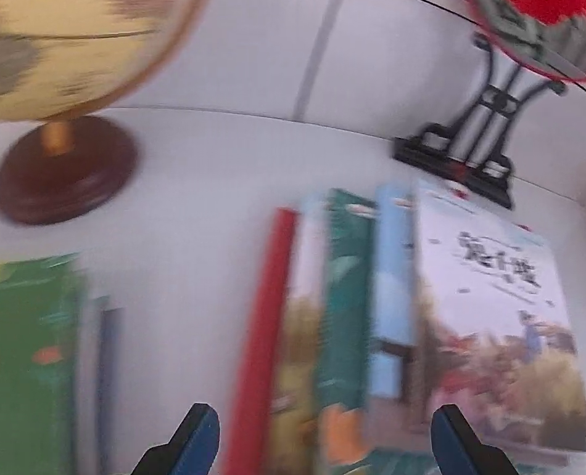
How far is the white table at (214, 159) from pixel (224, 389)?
8.0 in

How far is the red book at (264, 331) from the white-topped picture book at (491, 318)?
6.2 in

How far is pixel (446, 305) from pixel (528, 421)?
3.8 in

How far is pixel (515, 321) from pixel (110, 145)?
13.8 in

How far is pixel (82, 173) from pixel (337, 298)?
8.4 in

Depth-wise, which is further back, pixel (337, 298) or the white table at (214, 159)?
Farther: the white table at (214, 159)

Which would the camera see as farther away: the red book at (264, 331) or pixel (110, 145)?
My answer is pixel (110, 145).

